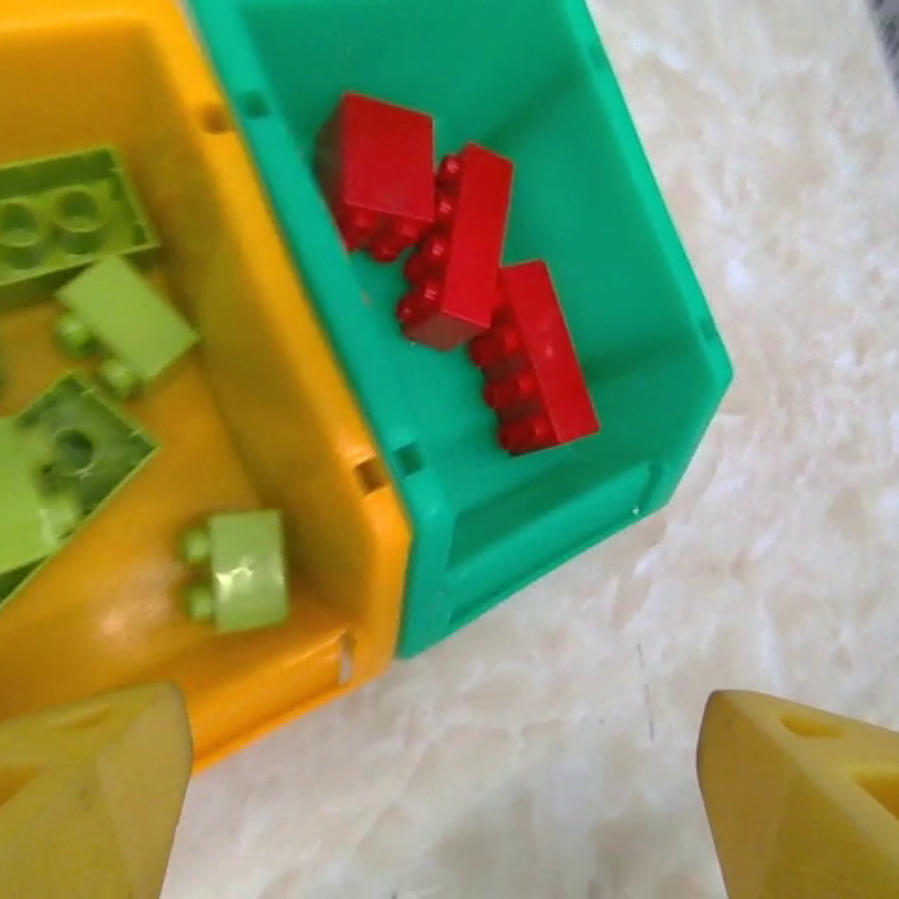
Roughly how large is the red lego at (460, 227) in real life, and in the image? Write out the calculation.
Real span ≈ 7.0 cm
Edge pixels: (439, 349), (476, 144)
Span in pixels = √((476 - 439)² + (349 - 144)²) = 208 px
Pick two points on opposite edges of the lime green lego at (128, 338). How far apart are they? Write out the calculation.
Real span ≈ 3.2 cm
Edge pixels: (71, 281), (162, 372)
Span in pixels = √((162 - 71)² + (372 - 281)²) = 129 px
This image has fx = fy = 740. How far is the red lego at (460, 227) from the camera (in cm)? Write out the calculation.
Depth = focal length × real span / span in pixels = 740 × 7.0 / 208 = 24.9 cm
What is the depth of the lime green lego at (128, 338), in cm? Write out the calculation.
Depth = focal length × real span / span in pixels = 740 × 3.2 / 129 = 18.4 cm
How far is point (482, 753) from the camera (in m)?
0.260
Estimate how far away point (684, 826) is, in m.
0.296
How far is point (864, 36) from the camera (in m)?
0.429
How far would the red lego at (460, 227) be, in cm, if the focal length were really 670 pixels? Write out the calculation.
Depth = focal length × real span / span in pixels = 670 × 7.0 / 208 = 22.5 cm
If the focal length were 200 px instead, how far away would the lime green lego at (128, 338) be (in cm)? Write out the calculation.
Depth = focal length × real span / span in pixels = 200 × 3.2 / 129 = 5.0 cm
